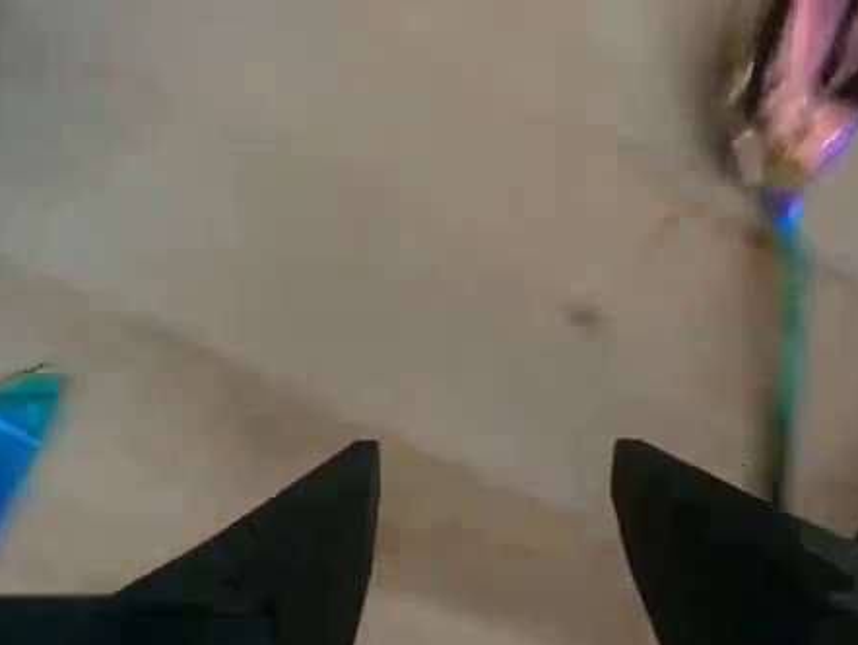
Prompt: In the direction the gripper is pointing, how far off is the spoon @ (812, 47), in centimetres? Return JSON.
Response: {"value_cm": 5.8}

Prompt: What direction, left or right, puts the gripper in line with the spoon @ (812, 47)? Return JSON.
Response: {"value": "right"}

